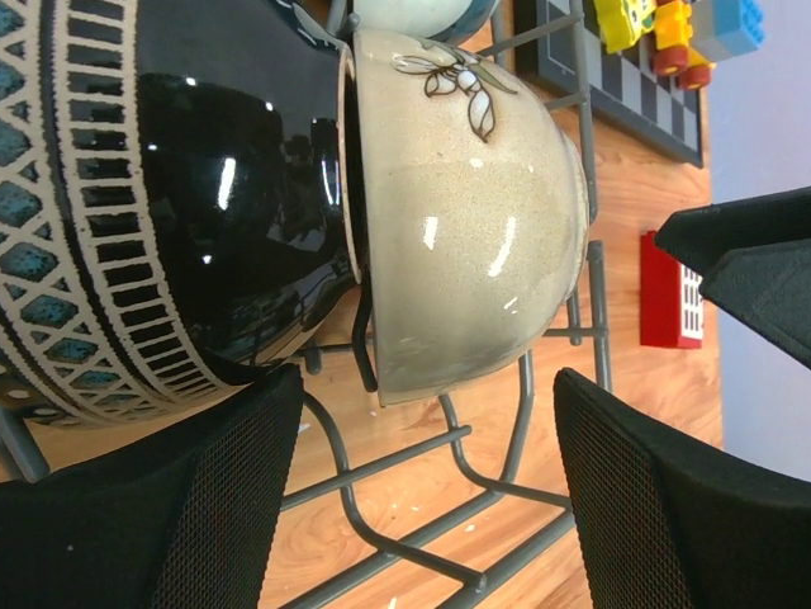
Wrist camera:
How far forward, along the gripper's axis, is the beige bowl at 472,168 from the tips of the jaws?
Answer:
In the pointing direction, the distance still to close between the jaws and the beige bowl at 472,168 is 2.4 centimeters.
For alignment with the beige bowl at 472,168, would you move the gripper left or right?
Answer:
Horizontally, the beige bowl at 472,168 is offset from the gripper to the right.
please estimate depth for the patterned bowl at 114,234
Answer:
Measured from the camera, the patterned bowl at 114,234 is 8.0 centimeters away.
Need the left-right offset of the patterned bowl at 114,234 wrt the fingertips.
Answer:
Measured sideways from the fingers, the position of the patterned bowl at 114,234 is 4.5 centimeters to the left.
